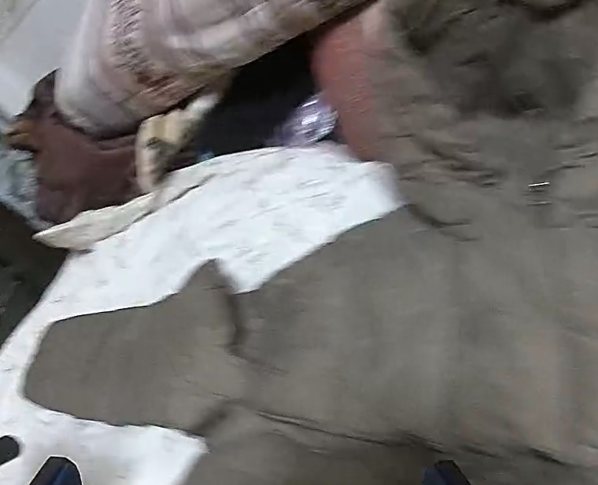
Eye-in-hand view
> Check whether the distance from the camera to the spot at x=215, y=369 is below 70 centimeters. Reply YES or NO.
YES
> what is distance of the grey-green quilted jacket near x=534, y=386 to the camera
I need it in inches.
That's 10.4 inches.
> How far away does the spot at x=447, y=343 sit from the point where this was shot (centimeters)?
Roughly 31.9 centimeters from the viewpoint.
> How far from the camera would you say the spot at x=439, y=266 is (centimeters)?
37.2 centimeters, roughly.
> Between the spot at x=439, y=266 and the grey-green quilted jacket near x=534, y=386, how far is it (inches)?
It's about 5.2 inches.
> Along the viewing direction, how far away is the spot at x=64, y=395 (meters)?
0.521 meters or so.
